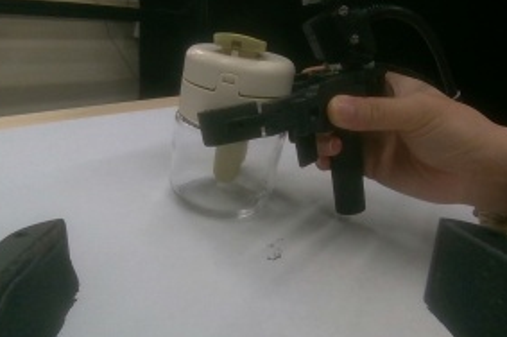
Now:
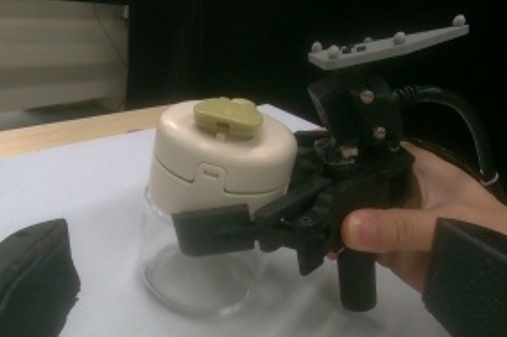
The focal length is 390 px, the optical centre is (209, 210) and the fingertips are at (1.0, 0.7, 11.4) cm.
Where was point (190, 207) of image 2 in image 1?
[212, 106]
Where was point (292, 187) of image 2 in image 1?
[291, 94]
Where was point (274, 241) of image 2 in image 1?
[276, 125]
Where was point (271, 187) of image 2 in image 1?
[275, 95]
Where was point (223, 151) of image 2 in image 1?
[236, 63]
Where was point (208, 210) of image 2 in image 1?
[226, 107]
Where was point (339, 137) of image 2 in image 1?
[326, 57]
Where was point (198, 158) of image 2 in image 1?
[218, 70]
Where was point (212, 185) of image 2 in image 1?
[229, 90]
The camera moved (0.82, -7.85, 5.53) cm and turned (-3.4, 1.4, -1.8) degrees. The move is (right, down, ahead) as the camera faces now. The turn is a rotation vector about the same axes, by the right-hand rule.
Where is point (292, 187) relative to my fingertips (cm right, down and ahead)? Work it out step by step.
Match in image 1: (291, 94)
Lens distortion: small
With the camera's turn undone = (291, 94) rotated by (3.4, -1.4, 1.8) degrees = (287, 72)
Parallax in y = 72 - 187 = -115 px
Pixels from centre = 72 - 210 = -138 px
Depth = (focal length × move down - pixels from centre × move ahead) / parallax = (390 × (-7.85) - (-138) × 5.53) / (-115) = (-3061.5 - (-763.14)) / (-115) = -2298.36 / (-115) = 20.0 cm
Right of the camera = (x - centre x) × depth / focal length = (292 - 209) × 20.0 / 390 = 4.3 cm
Down from the camera = (y - centre y) × depth / focal length = (187 - 210) × 20.0 / 390 = -1.2 cm
Offset = (right, down, depth) - fingertips = (4.3, -1.2, 20.0) - (1.0, 0.7, 11.4) = (3.3, -1.9, 8.6) cm
Is that point where the fingertips would close? no
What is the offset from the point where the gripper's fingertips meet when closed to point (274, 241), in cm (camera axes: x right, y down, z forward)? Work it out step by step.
Match in image 1: (276, 125)
Lens distortion: small
With the camera's turn undone = (276, 125) rotated by (3.4, -1.4, 1.8) degrees = (270, 103)
Parallax in y = 103 - 241 = -138 px
Pixels from centre = 103 - 210 = -107 px
Depth = (focal length × move down - pixels from centre × move ahead) / parallax = (390 × (-7.85) - (-107) × 5.53) / (-138) = (-3061.5 - (-591.71)) / (-138) = -2469.79 / (-138) = 17.9 cm
Right of the camera = (x - centre x) × depth / focal length = (274 - 209) × 17.9 / 390 = 3.0 cm
Down from the camera = (y - centre y) × depth / focal length = (241 - 210) × 17.9 / 390 = 1.4 cm
Offset = (right, down, depth) - fingertips = (3.0, 1.4, 17.9) - (1.0, 0.7, 11.4) = (2.0, 0.7, 6.5) cm
Is that point where the fingertips would close? no
